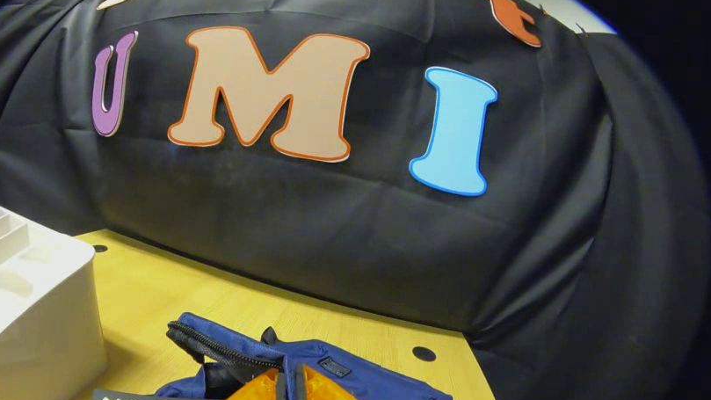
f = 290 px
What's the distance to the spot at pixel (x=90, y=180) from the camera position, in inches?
Approximately 22.2 inches

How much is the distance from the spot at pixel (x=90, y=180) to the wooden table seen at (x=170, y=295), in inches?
Approximately 21.1 inches

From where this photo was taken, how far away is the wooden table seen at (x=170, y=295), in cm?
Approximately 45.6 centimetres

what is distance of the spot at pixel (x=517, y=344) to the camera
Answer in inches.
Approximately 25.6 inches

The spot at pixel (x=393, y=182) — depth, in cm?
Approximately 59.2 centimetres

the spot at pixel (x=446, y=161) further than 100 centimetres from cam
No

